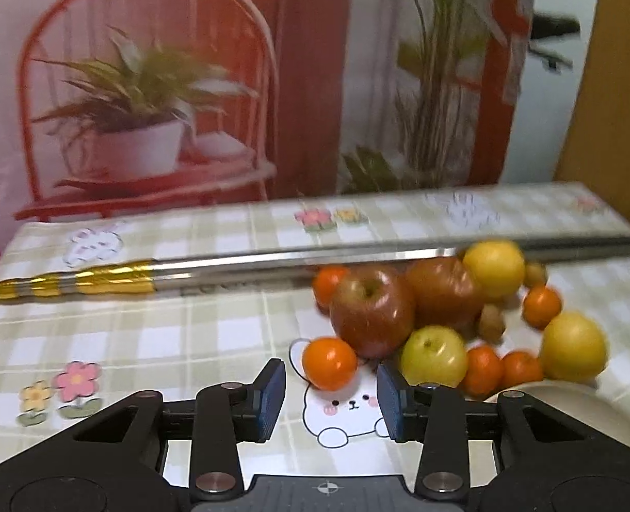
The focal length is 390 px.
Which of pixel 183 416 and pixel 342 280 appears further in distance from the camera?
pixel 342 280

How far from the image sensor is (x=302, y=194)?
0.688 meters

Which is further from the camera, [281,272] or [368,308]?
[281,272]

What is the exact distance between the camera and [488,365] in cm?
24.1

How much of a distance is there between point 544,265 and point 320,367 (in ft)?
0.974

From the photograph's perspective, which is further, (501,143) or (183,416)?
(501,143)

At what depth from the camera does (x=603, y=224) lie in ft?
1.546

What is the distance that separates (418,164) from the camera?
707mm

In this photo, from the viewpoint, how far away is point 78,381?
0.243 m

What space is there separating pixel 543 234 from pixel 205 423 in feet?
1.581

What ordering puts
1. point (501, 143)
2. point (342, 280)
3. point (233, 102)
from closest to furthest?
point (342, 280), point (233, 102), point (501, 143)

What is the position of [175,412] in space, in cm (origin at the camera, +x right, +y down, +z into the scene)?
(-3.7, 4.0, 9.0)

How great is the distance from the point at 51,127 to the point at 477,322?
24.18 inches

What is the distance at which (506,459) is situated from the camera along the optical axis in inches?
2.75

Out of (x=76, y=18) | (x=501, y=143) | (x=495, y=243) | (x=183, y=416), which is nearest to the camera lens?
(x=183, y=416)

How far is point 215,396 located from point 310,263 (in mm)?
244

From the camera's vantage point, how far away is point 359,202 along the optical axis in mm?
478

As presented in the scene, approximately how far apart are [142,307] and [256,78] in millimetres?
390

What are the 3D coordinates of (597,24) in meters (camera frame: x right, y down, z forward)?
(0.472, -0.407, 0.432)

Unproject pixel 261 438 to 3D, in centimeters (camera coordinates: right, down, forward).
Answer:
(-1.5, 5.0, 9.8)

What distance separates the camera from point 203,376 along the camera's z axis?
0.854ft

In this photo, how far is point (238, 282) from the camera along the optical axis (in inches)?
13.17

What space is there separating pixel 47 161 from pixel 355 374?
1.833 ft
